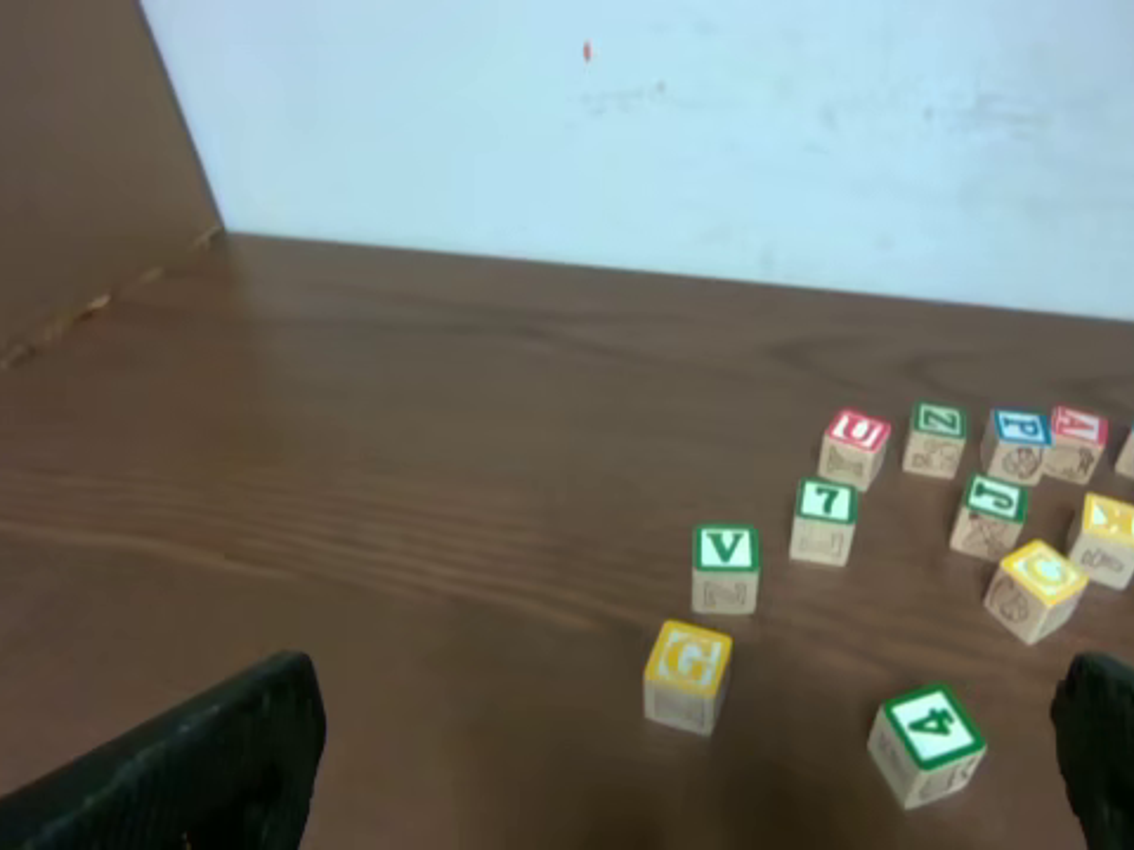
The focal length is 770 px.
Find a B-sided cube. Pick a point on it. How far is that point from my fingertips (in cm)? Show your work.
Where the fingertips would meet: pixel (675, 697), depth ≈ 9.5 cm
B-sided cube: pixel (927, 747), depth ≈ 28.8 cm
Forward = object depth − fingertip depth = 28.8 − 9.5 = 19.3 cm
Right of the fingertips ≈ 9.3 cm
Down from the fingertips ≈ 8.7 cm
Total distance = √(forward² + right² + down²) = √(19.3² + 9.3² + 8.7²) = 23.1 cm
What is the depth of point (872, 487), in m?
0.440
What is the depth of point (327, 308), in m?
0.592
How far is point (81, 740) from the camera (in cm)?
31.5
